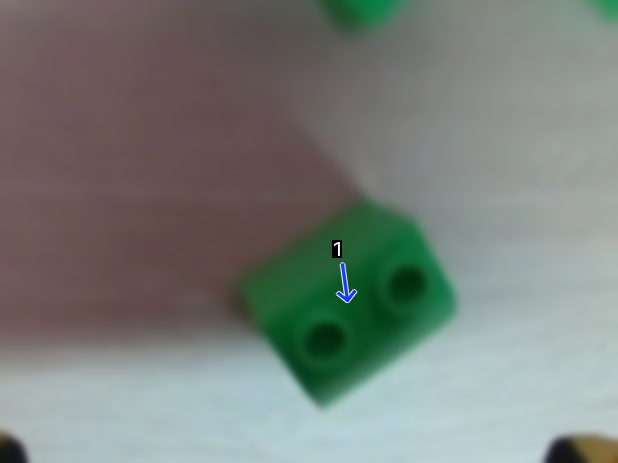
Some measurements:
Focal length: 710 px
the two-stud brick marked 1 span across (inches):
1.2
